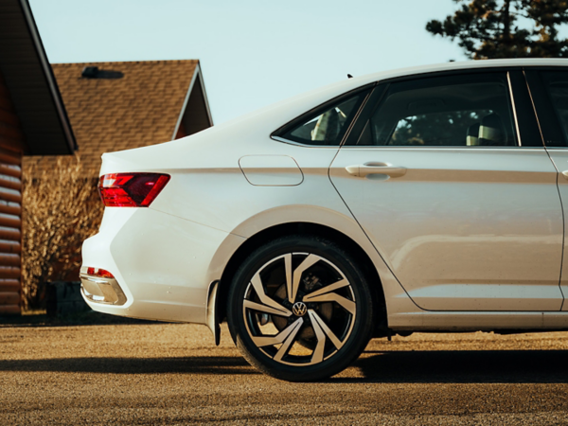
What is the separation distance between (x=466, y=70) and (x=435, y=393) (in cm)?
185

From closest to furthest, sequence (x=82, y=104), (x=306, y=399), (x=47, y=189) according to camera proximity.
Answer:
(x=306, y=399), (x=47, y=189), (x=82, y=104)

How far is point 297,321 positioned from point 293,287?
18 cm

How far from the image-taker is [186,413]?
11.4 ft

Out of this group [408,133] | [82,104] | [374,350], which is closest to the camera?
[408,133]

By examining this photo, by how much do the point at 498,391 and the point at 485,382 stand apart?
282mm

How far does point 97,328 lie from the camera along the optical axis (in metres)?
8.64

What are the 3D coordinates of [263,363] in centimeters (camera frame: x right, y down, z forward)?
(-11, 79, 421)

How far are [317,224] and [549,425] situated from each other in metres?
1.66

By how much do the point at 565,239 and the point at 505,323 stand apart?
0.54 metres

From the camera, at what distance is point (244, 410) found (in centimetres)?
353

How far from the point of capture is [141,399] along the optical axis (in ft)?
12.6

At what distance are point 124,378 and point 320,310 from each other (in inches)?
47.7

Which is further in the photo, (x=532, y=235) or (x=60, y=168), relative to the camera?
(x=60, y=168)

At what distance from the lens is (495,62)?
15.0 feet

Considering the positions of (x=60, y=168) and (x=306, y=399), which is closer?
(x=306, y=399)

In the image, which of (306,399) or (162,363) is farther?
(162,363)

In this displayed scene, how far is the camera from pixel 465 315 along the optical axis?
421 cm

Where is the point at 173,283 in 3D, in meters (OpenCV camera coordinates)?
(-0.59, 0.38, 4.31)

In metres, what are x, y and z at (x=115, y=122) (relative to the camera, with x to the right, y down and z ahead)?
(-4.68, -2.50, 22.21)

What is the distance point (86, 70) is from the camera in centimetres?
2475

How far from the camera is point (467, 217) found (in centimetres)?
420

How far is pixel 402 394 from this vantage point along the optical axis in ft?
12.7
